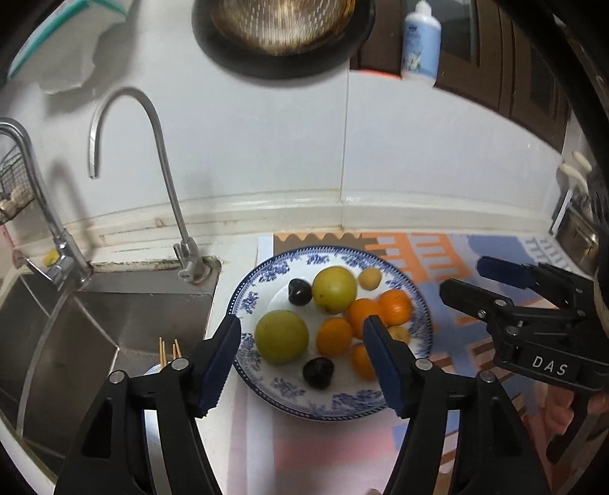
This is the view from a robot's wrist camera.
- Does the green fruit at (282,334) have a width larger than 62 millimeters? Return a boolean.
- False
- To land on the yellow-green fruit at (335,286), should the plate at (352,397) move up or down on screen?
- Up.
